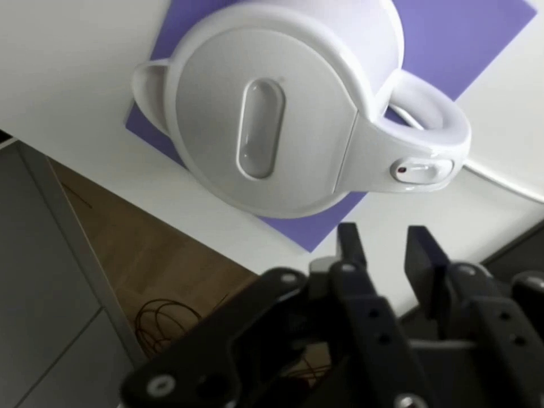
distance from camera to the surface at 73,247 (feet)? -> ~5.5 feet
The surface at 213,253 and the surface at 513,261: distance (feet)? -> ~4.3 feet
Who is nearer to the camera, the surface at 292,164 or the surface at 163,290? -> the surface at 292,164
